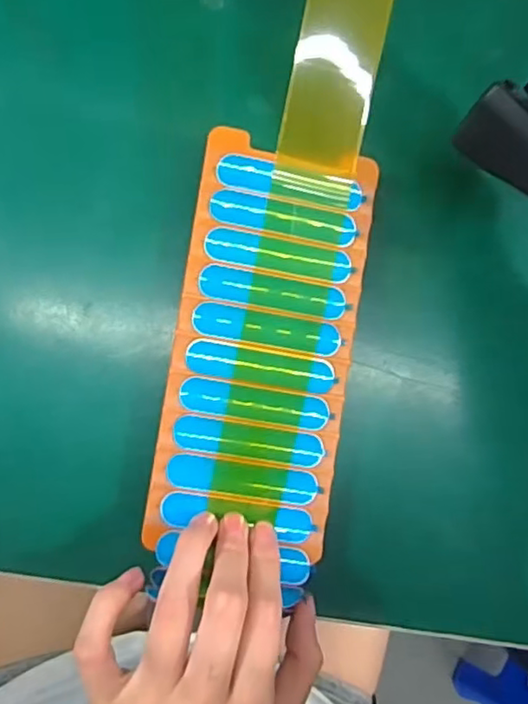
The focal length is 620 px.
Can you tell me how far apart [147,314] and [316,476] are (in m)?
0.101

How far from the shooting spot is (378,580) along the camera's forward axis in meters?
0.273

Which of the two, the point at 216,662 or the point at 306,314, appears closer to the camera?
the point at 216,662

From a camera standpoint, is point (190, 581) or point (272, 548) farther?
point (272, 548)

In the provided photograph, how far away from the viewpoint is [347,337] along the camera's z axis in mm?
266

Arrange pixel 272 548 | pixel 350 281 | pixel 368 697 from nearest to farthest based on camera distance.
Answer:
pixel 272 548 < pixel 350 281 < pixel 368 697

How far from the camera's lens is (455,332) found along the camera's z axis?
294 mm

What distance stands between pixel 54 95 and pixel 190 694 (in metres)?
0.245

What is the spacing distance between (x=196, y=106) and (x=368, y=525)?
0.203m

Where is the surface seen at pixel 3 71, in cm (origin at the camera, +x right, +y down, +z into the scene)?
(-11.1, -11.9, 27.0)

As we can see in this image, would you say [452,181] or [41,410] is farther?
[452,181]

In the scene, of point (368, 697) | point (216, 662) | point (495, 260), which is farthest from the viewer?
point (368, 697)

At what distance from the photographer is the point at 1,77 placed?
270 mm

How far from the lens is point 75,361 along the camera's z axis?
0.263 m

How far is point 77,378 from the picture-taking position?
0.262m

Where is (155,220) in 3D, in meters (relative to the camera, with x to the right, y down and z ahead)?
(-0.048, -0.058, 0.277)

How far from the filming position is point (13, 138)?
0.269m

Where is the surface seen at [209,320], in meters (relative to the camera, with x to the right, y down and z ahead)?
(-0.023, -0.013, 0.259)

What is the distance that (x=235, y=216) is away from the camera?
264 millimetres

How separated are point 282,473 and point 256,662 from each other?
0.237 feet

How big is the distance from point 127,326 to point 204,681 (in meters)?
0.144

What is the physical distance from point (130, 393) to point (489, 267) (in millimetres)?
178

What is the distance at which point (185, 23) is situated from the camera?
286 mm
